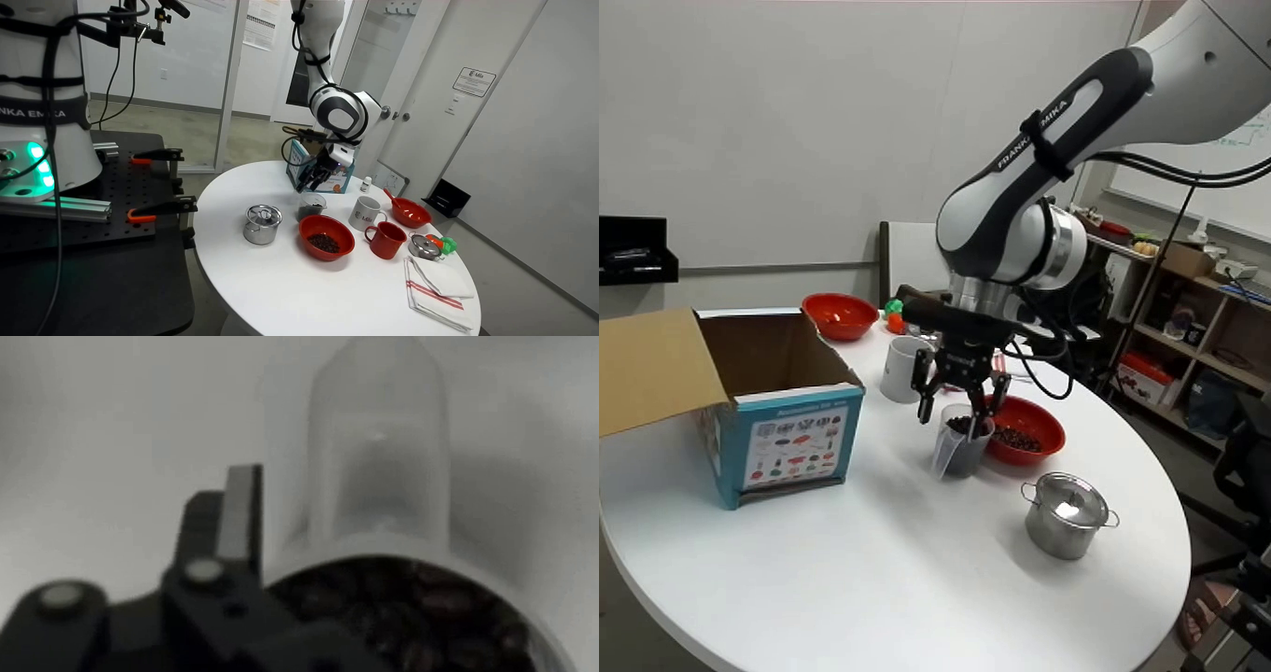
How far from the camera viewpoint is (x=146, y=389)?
0.256 meters

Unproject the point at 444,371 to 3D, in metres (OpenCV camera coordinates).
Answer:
(0.042, -0.039, 0.247)

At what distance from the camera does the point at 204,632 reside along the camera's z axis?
0.366 feet

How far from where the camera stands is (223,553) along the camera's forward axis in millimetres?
132

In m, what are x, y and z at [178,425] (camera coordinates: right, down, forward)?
(-0.037, -0.024, 0.258)

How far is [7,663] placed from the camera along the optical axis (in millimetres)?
104

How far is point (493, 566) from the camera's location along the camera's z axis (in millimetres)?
258

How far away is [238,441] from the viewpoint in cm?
25.7

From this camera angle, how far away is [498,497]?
253mm

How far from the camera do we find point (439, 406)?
23.8 cm

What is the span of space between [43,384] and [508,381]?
0.457ft

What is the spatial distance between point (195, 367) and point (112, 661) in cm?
15.3

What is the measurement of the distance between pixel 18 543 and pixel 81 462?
0.111ft

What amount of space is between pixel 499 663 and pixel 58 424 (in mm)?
147

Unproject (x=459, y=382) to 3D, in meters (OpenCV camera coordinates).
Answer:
(0.046, -0.035, 0.247)

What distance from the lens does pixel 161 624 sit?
121 millimetres
